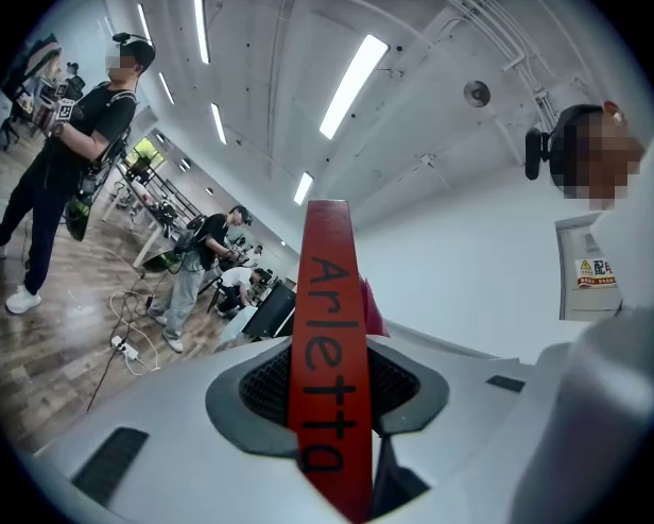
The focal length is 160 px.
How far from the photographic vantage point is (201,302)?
223.8cm

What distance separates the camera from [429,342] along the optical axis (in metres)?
0.82

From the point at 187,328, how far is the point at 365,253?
2.66 metres

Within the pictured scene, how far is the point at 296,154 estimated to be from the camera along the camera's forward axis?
2.98 m

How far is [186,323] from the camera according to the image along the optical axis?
5.119ft

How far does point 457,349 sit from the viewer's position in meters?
0.66

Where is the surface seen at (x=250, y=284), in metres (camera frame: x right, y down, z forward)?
(-1.300, 0.382, 2.554)

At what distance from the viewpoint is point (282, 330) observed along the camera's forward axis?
1.45 meters

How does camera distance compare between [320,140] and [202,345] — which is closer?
[202,345]

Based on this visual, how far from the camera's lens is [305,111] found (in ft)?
6.49

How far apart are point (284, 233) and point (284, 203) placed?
3.250 ft

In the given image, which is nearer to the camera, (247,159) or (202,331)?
(202,331)

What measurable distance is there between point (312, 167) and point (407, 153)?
198.4 cm

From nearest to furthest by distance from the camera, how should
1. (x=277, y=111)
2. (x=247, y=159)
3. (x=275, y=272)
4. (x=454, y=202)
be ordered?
(x=454, y=202) < (x=277, y=111) < (x=247, y=159) < (x=275, y=272)

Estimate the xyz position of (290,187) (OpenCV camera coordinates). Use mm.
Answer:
(-1010, -2052, 4122)

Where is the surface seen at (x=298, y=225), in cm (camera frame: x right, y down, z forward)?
(-91.6, -117.7, 510.0)

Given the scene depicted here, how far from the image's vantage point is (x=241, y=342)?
4.322 ft

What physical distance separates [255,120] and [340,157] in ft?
7.34

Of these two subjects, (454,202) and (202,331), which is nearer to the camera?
(454,202)

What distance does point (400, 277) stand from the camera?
146.0 cm

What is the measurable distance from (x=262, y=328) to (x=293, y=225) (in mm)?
4277

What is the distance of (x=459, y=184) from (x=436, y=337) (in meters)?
1.64

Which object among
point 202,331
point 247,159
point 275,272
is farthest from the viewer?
point 275,272
